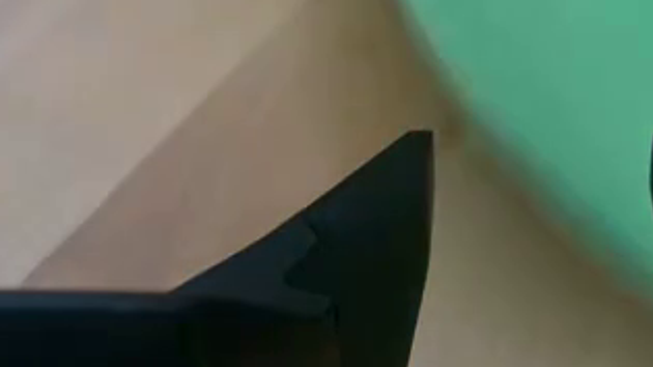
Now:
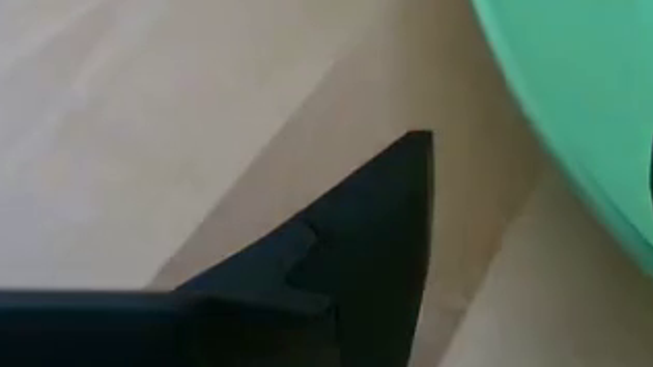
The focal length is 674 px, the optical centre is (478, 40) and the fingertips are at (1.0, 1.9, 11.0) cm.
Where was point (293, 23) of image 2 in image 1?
[205, 18]
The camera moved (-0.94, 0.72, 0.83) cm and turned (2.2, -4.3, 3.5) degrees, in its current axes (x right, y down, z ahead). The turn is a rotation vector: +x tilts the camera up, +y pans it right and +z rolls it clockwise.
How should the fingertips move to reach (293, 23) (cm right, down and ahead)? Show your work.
In image 1: (205, 18)
Lens distortion: small
Corrected for the turn = (205, 18) rotated by (-2.2, 4.3, -3.5) degrees = (262, 59)
Parallax in y = 59 - 23 = 36 px
Pixels from centre = 59 - 40 = 19 px
Depth = (focal length * move down - pixels from centre * move ahead) / parallax = (674 * 0.72 - 19 * 0.83) / 36 = (485.28 - 15.77) / 36 = 469.51 / 36 = 13.0 cm
Right of the camera = (x - centre x) * depth / focal length = (293 - 478) * 13.0 / 674 = -3.6 cm
Down from the camera = (y - centre y) * depth / focal length = (23 - 40) * 13.0 / 674 = -0.3 cm
From the fingertips = (right, down, depth) - fingertips = (-3.6, -0.3, 13.0) - (1.0, 1.9, 11.0) = (-4.6, -2.2, 2.0) cm
Would closing now pinch that exact spot? no
